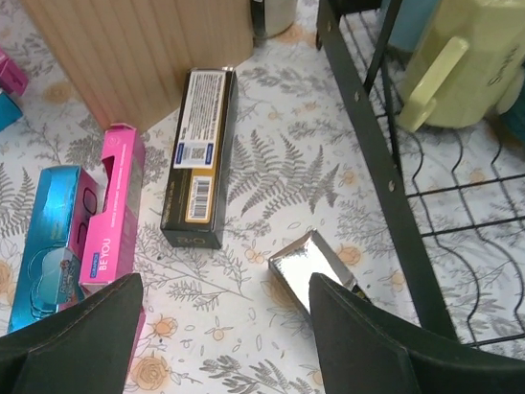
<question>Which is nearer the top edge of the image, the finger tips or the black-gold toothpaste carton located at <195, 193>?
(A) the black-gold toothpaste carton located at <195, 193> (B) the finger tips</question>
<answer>(A) the black-gold toothpaste carton located at <195, 193></answer>
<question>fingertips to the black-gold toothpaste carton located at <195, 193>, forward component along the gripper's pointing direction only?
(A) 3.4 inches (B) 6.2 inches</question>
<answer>(B) 6.2 inches</answer>
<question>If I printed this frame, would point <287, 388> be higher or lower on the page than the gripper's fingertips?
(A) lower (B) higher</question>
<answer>(A) lower</answer>
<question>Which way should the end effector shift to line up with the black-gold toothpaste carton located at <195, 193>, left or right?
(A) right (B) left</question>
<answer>(B) left</answer>
